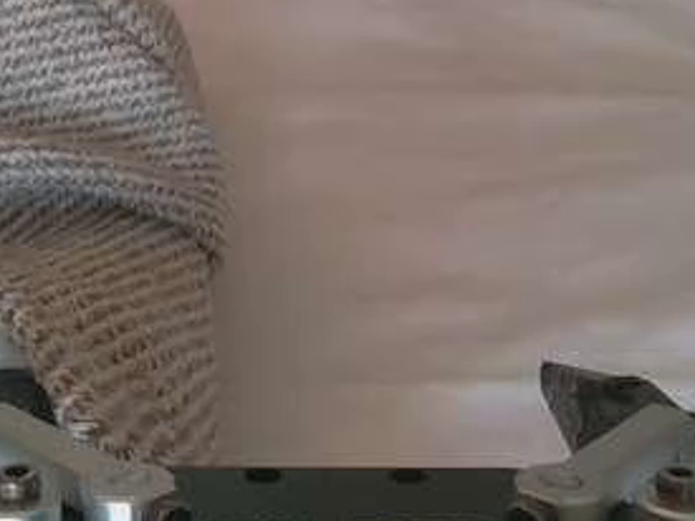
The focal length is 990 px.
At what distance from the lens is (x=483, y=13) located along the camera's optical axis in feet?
1.693

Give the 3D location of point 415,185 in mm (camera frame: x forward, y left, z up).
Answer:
(382, -26, 29)

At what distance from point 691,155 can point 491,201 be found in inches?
3.69

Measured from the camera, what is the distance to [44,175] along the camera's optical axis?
27.0 centimetres

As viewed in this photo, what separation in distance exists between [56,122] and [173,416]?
0.097 meters

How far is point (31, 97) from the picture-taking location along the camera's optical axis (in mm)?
286

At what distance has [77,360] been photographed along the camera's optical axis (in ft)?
0.790

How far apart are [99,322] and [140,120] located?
7.0 centimetres

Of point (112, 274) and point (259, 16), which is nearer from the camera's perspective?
point (112, 274)

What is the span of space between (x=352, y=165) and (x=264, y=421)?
5.40 inches

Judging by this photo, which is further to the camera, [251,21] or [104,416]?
[251,21]

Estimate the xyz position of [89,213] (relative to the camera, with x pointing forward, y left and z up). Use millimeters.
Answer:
(282, 74, 14)

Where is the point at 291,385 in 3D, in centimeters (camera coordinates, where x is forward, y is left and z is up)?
(29.7, 1.7, -3.6)

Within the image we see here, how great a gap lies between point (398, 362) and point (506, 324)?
4.0 centimetres

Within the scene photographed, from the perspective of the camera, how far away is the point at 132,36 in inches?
11.56

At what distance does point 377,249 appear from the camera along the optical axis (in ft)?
1.150

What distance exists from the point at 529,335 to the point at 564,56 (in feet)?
0.681

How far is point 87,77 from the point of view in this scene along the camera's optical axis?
0.947 feet

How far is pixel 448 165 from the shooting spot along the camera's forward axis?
0.394 metres

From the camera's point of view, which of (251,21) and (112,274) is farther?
(251,21)

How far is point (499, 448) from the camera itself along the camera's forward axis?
0.922ft
